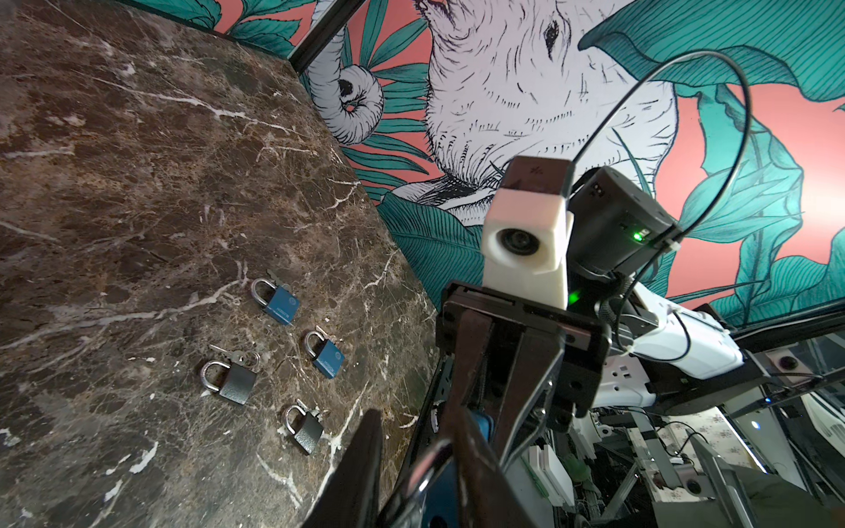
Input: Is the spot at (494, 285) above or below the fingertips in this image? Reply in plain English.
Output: The spot at (494, 285) appears above the fingertips in the image.
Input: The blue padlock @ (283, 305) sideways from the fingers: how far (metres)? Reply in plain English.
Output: Measured sideways from the fingers, the position of the blue padlock @ (283, 305) is 0.162m to the left.
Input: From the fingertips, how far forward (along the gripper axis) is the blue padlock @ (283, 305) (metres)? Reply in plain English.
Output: Depth-wise, along the approach, the blue padlock @ (283, 305) lies in front of the fingers by 0.250m.
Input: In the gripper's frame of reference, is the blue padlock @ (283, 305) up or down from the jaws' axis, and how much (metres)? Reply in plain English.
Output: In the gripper frame, the vertical correction needed to align with the blue padlock @ (283, 305) is 0.134m down.
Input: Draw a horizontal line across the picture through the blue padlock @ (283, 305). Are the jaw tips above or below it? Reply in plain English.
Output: The jaw tips appear below the blue padlock @ (283, 305) in the picture.
